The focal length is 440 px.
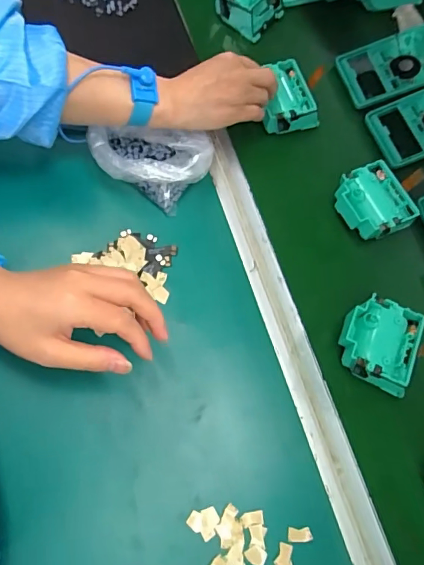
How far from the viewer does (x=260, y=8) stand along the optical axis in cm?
59.0

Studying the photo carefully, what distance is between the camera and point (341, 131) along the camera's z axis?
585mm

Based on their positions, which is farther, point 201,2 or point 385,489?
point 201,2

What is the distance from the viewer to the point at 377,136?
576 millimetres

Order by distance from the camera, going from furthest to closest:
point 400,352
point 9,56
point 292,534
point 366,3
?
point 366,3 → point 400,352 → point 292,534 → point 9,56

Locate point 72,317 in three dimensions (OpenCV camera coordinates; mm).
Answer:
(-103, 26, 312)

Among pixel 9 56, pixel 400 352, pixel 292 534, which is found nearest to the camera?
pixel 9 56

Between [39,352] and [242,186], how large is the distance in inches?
11.72

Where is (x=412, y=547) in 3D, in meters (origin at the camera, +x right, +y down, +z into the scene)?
(0.175, 0.236, 0.418)

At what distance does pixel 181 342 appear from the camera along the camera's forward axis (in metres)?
0.44

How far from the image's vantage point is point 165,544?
14.72 inches

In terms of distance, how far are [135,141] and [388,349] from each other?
339 mm

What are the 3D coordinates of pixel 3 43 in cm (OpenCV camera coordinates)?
(-17.5, -19.9, 35.4)

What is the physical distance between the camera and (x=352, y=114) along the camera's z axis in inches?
23.44

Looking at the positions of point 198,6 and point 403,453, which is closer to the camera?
point 403,453

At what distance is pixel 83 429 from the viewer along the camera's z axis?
16.00 inches

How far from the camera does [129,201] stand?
0.47m

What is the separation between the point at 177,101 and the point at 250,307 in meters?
0.23

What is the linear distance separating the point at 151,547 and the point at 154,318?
19.8 cm

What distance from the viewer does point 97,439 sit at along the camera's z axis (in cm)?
40.4

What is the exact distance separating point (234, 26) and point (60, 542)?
0.62 m

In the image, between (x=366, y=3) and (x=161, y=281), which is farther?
(x=366, y=3)

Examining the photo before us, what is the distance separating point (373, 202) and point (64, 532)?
44.2 centimetres
